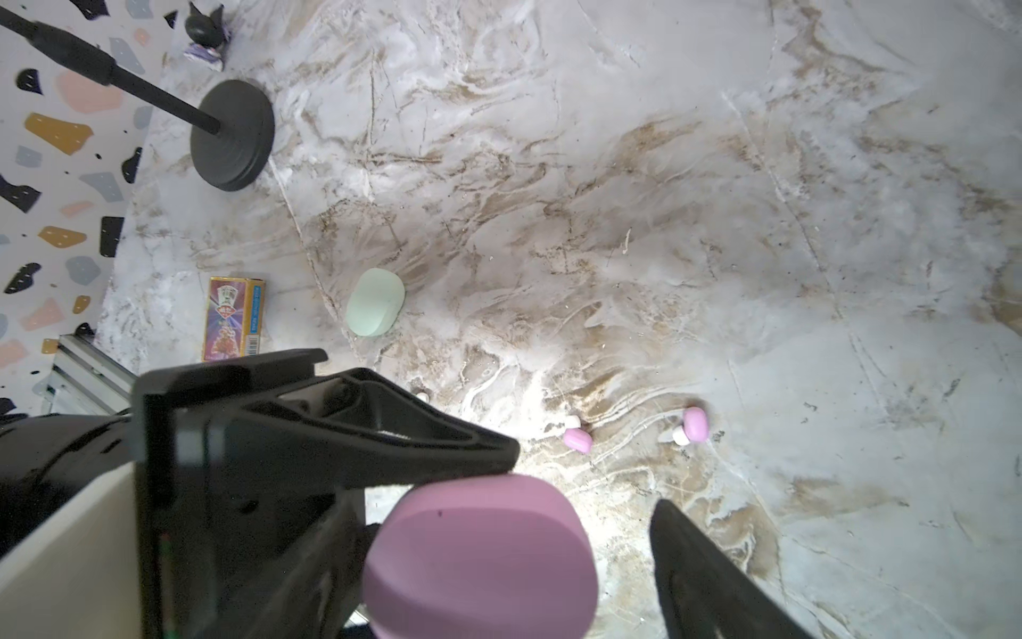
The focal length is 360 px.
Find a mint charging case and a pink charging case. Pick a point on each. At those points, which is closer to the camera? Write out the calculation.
Mint charging case: pixel (376, 302), depth ≈ 31.4 cm
Pink charging case: pixel (480, 557), depth ≈ 8.7 cm
Depths: 8.7 < 31.4
Closer to the camera: pink charging case
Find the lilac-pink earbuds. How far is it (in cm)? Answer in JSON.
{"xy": [578, 440], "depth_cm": 26.6}
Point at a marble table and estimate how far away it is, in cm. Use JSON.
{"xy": [719, 193], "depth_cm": 25.7}
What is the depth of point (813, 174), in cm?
24.0
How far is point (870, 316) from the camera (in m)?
0.227
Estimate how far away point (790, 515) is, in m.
0.235
